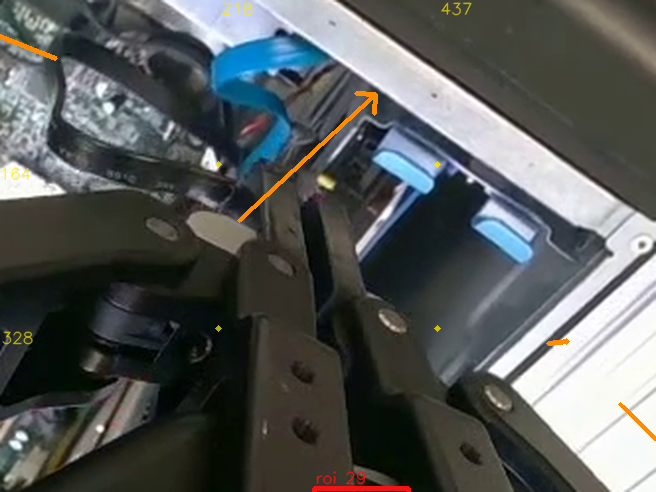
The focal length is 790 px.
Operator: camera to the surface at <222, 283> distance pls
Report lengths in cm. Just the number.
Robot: 12
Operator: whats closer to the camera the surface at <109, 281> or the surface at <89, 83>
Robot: surface at <109, 281>
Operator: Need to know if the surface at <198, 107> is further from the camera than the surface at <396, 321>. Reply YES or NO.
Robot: YES.
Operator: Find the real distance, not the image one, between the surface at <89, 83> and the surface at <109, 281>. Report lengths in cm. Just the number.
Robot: 26
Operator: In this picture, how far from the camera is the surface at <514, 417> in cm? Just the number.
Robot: 12
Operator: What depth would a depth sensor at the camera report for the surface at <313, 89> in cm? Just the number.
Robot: 25
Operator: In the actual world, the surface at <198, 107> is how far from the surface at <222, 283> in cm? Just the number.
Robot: 24
